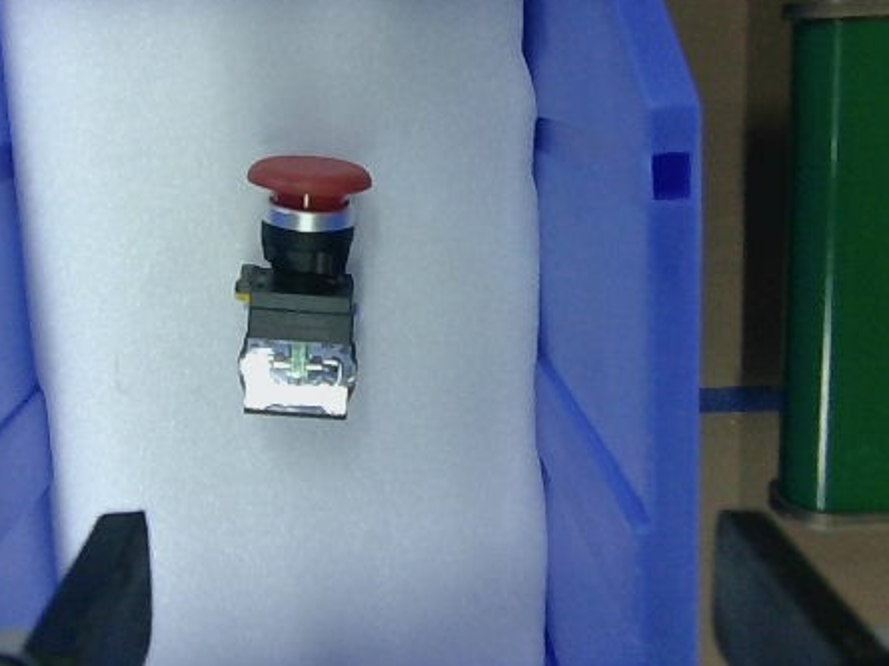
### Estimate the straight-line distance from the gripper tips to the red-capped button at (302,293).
5.2 in

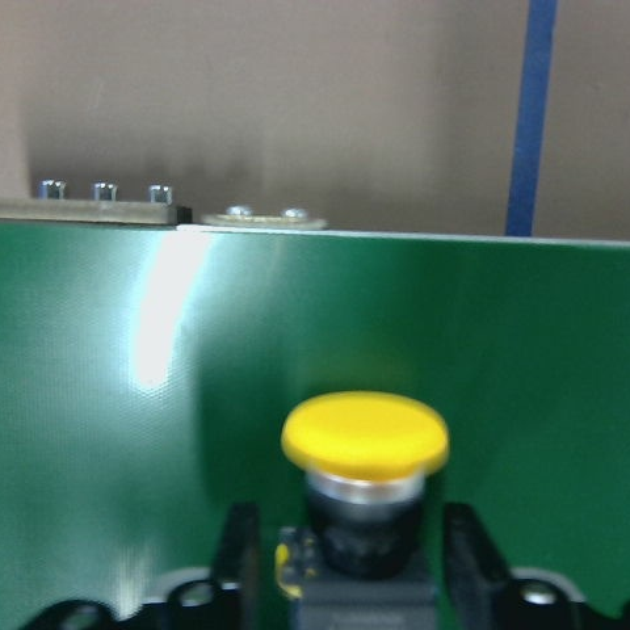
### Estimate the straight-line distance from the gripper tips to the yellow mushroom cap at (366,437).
1.3 in

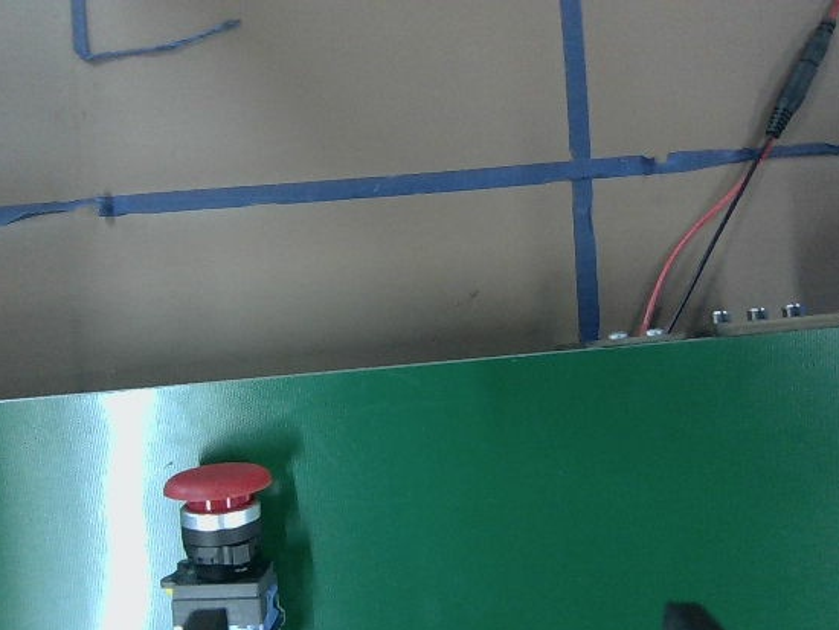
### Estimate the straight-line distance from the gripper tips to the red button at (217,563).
5.2 in

